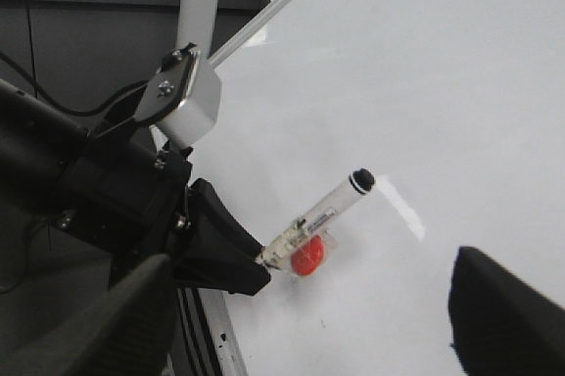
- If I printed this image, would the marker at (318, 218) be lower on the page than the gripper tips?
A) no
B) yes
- A
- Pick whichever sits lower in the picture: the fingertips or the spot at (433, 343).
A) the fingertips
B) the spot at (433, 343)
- B
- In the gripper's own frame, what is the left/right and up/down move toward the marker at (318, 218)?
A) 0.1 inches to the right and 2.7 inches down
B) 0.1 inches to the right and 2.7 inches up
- A
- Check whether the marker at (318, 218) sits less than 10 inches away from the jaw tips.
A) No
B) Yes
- B
